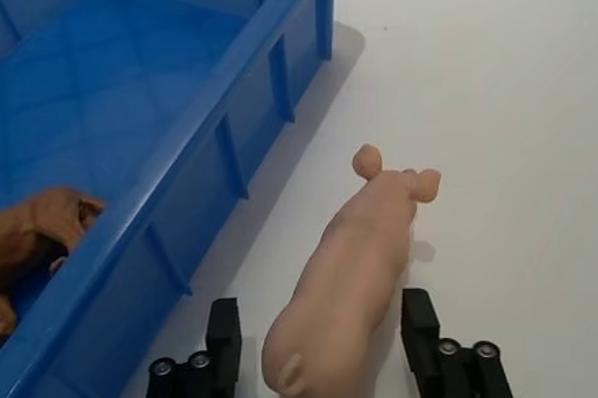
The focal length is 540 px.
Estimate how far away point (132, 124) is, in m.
0.253
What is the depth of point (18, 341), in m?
0.122
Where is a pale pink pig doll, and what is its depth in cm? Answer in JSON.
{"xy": [315, 352], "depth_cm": 13.9}
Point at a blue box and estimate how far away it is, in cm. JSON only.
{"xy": [109, 29], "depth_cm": 29.5}
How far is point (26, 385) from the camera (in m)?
0.118
